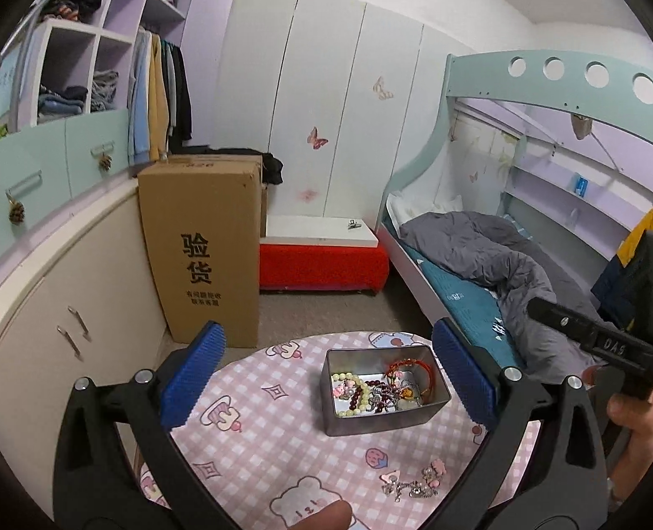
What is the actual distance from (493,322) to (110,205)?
1.47 m

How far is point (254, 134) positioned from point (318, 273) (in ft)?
2.90

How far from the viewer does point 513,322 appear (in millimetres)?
821

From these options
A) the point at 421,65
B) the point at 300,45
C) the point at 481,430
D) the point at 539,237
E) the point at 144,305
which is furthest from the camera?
the point at 539,237

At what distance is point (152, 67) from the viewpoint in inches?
23.38

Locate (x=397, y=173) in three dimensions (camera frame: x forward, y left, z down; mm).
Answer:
(1557, -465, -593)

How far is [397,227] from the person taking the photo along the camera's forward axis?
1.48 meters

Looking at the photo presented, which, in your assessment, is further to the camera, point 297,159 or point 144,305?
point 297,159

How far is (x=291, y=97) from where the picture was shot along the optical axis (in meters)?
1.21

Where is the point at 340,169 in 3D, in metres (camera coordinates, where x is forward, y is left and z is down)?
(1.499, -0.085, -0.585)

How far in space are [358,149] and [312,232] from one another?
0.58 metres

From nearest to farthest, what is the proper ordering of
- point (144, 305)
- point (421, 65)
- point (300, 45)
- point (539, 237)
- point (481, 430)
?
point (481, 430), point (144, 305), point (300, 45), point (421, 65), point (539, 237)

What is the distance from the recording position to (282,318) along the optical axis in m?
1.39

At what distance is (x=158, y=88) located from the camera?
67.4 centimetres

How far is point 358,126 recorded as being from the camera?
1363 millimetres

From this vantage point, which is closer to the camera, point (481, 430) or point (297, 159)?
point (481, 430)

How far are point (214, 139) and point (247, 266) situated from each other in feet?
2.79

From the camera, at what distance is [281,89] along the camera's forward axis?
3.831ft

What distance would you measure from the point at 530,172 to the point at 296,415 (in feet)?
7.17

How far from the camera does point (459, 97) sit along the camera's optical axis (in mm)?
1269

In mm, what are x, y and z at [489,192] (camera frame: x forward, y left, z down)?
(1747, -1334, -577)

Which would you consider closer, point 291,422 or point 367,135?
point 291,422

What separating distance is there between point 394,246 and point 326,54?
1.21m
